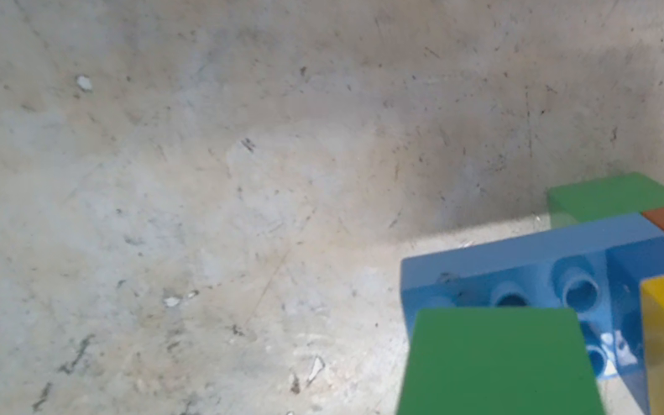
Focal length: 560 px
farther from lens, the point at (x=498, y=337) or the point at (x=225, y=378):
The point at (x=225, y=378).
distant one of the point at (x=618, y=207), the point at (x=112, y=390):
The point at (x=112, y=390).
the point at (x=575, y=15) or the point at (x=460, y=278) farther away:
The point at (x=575, y=15).
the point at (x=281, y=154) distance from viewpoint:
17.6 cm.
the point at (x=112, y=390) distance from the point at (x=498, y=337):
14.7 cm.
